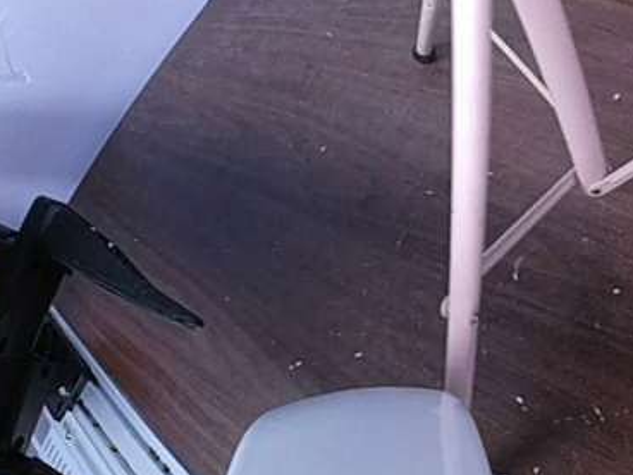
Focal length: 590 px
> The point at 454,351 and the point at 626,408: how much farther off is the second one?
Options: 1 cm | 8 cm | 4 cm | 2 cm
4 cm
> Need depth of the point at 575,0 from the camera.
Options: 44 cm | 90 cm | 21 cm
44 cm
> please estimate depth for the point at 121,2
Options: 34 cm | 73 cm
73 cm
